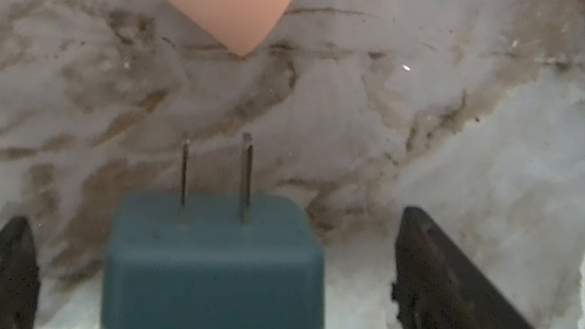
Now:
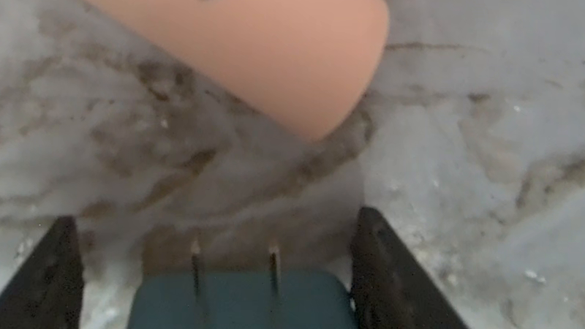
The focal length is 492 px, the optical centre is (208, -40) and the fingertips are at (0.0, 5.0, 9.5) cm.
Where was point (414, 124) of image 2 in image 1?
[328, 75]
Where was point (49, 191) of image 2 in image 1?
[16, 124]
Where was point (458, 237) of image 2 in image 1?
[363, 176]
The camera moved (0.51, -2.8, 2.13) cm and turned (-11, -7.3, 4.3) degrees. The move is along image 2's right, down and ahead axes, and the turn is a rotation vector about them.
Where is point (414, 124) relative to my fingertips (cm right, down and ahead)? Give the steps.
Same point in image 1: (328, 75)
Lens distortion: small
Without the rotation = (328, 75) rotated by (11, 7.3, -4.3) degrees = (398, -31)
Shift in y = -31 - 124 = -155 px
Pixels from centre = -31 - (-40) = 9 px
Depth = (focal length × move down - pixels from centre × move ahead) / shift = (492 × (-2.8) - 9 × 2.13) / (-155) = (-1377.6 - 19.17) / (-155) = -1396.77 / (-155) = 9.0 cm
Right of the camera ≈ 3.8 cm
Down from the camera ≈ 2.8 cm
Offset = (right, down, depth) - fingertips = (3.8, 2.8, 9.0) - (0.0, 5.0, 9.5) = (3.8, -2.2, -0.5) cm
Between the fingers? no
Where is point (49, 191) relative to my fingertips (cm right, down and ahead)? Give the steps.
Same point in image 1: (16, 124)
Lens distortion: small
Without the rotation = (16, 124) rotated by (11, 7.3, -4.3) degrees = (100, 30)
Shift in y = 30 - 191 = -161 px
Pixels from centre = 30 - (-40) = 70 px
Depth = (focal length × move down - pixels from centre × move ahead) / shift = (492 × (-2.8) - 70 × 2.13) / (-161) = (-1377.6 - 149.1) / (-161) = -1526.7 / (-161) = 9.5 cm
Right of the camera ≈ -3.1 cm
Down from the camera ≈ 4.1 cm
Offset = (right, down, depth) - fingertips = (-3.1, 4.1, 9.5) - (0.0, 5.0, 9.5) = (-3.1, -0.9, 0.0) cm
Between the fingers? maybe
